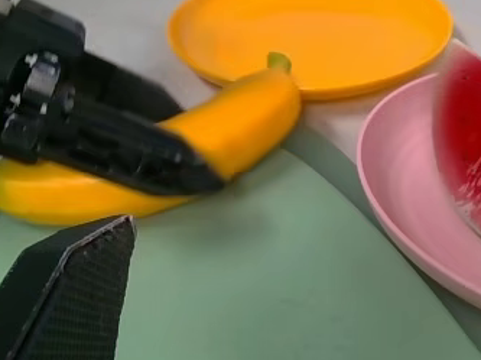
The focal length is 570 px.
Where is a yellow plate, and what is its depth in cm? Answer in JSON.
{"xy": [358, 32], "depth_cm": 40.3}
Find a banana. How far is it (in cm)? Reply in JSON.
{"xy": [233, 129], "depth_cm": 26.2}
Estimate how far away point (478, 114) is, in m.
0.244
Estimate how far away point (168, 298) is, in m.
0.230
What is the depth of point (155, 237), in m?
0.255
